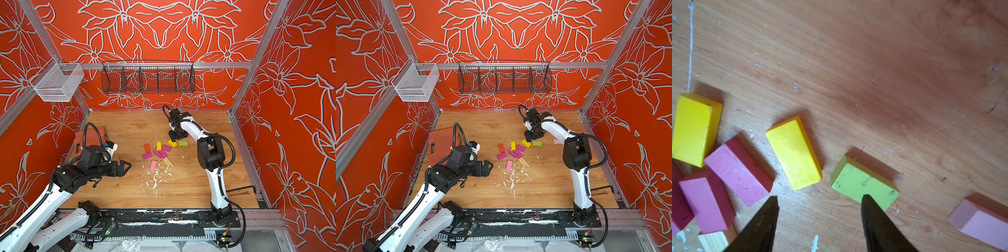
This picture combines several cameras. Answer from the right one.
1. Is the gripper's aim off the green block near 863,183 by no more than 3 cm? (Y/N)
N.
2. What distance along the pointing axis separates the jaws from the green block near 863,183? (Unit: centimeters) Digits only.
3.4
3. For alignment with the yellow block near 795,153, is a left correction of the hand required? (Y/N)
Y.
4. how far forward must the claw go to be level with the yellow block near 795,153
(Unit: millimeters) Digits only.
41
